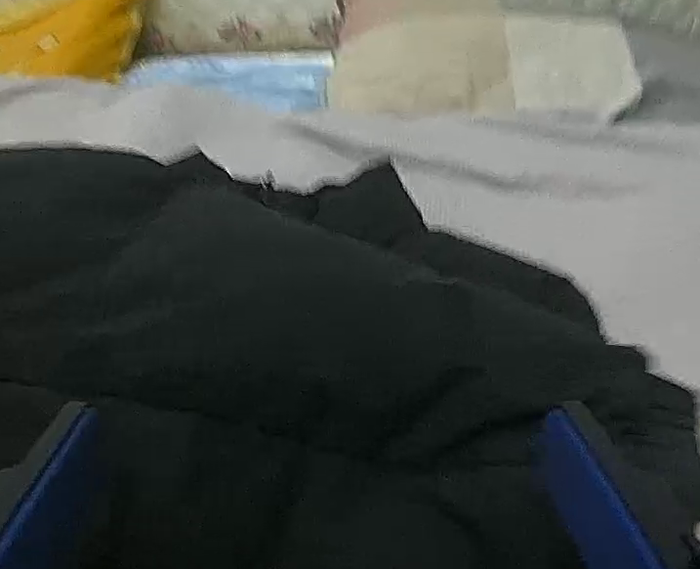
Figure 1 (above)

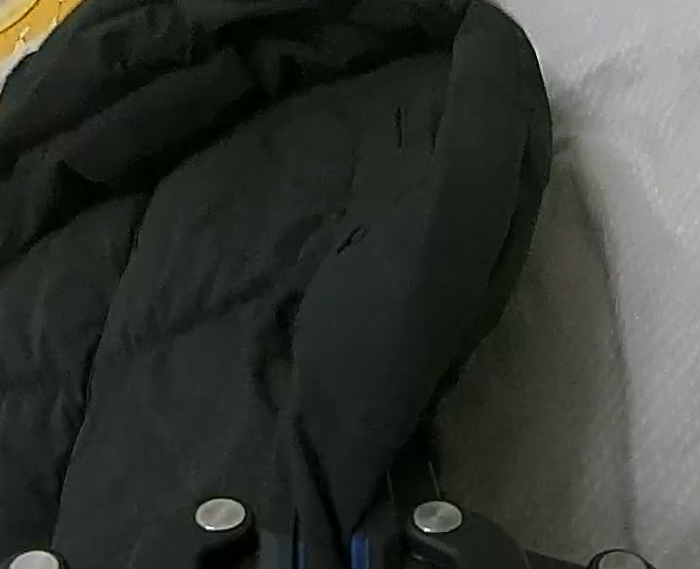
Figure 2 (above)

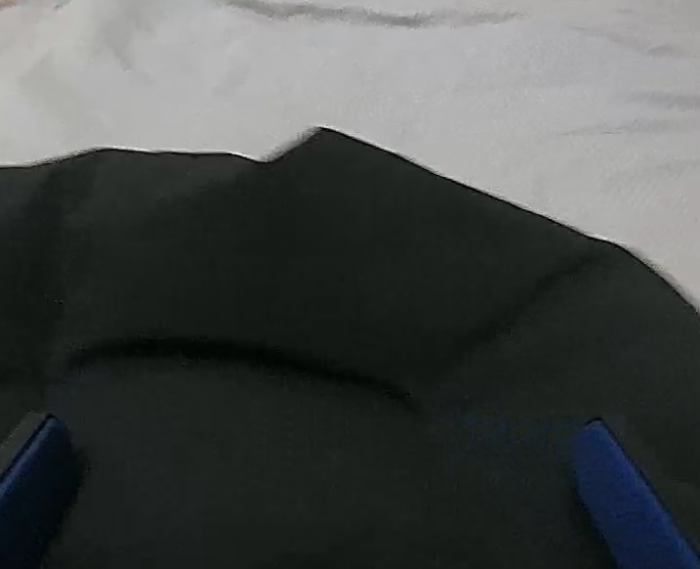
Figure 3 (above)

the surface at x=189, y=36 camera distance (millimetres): 593
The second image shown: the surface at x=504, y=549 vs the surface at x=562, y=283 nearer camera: surface at x=504, y=549
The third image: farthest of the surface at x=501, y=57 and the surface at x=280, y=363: surface at x=501, y=57
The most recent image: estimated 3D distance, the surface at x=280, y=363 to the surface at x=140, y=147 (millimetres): 361
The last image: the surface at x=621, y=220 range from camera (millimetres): 355
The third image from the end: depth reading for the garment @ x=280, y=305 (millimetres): 170
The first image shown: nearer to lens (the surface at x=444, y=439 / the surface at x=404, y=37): surface at x=444, y=439
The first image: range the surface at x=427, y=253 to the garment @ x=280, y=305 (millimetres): 221
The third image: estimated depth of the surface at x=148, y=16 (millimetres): 625
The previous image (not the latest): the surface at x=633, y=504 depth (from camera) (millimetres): 184
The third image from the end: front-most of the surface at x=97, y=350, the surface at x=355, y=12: surface at x=97, y=350
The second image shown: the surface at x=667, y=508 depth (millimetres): 175
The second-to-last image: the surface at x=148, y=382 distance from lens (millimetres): 266
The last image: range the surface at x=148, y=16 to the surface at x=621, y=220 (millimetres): 562
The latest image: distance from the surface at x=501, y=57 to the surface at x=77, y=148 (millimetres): 390
